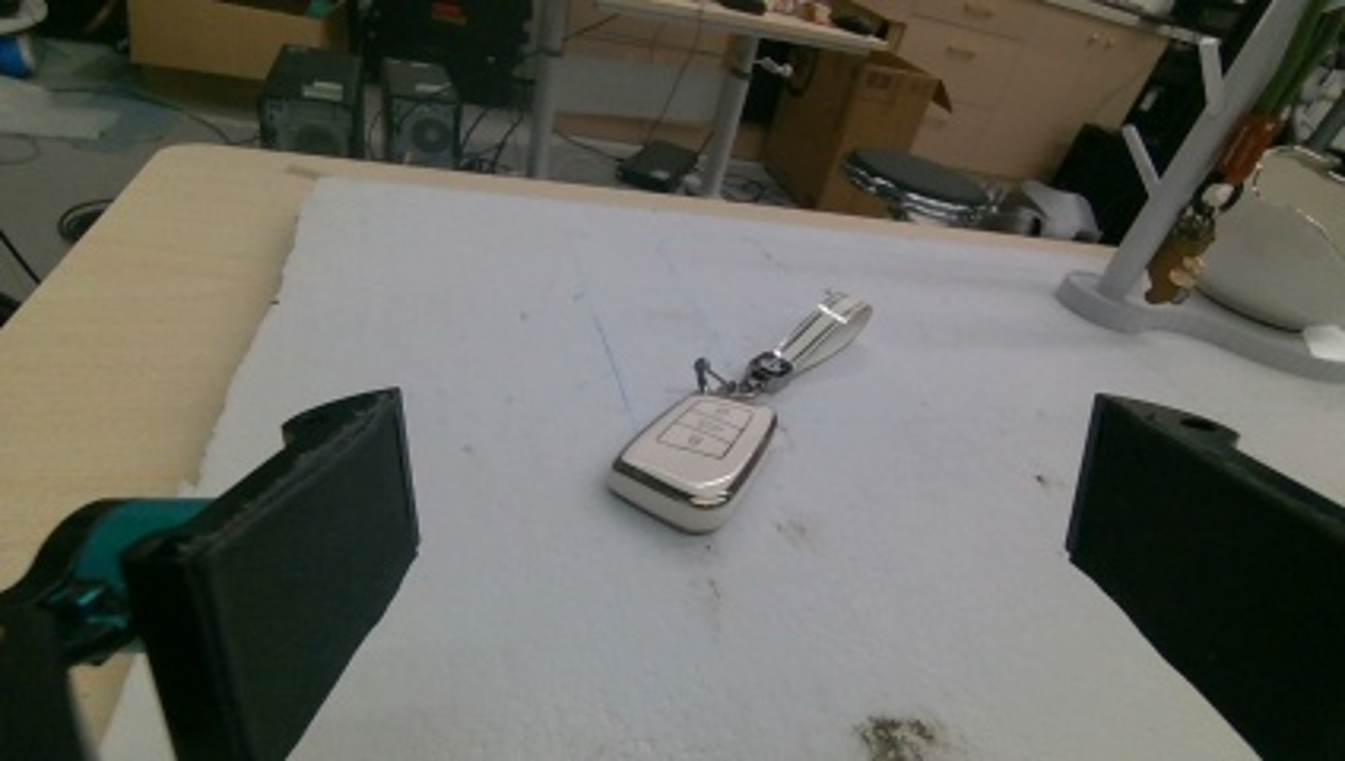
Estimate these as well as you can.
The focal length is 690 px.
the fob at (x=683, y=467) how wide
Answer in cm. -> 3.9cm
